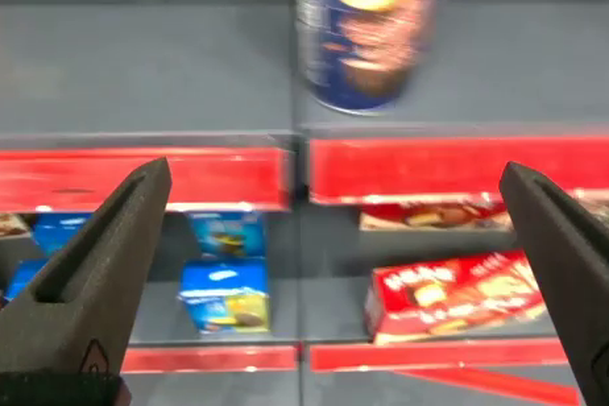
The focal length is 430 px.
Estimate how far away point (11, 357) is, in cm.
6.4
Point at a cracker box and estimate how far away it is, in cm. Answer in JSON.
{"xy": [223, 294], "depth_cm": 47.3}
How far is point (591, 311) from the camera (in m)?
0.082
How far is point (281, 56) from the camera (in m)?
0.288
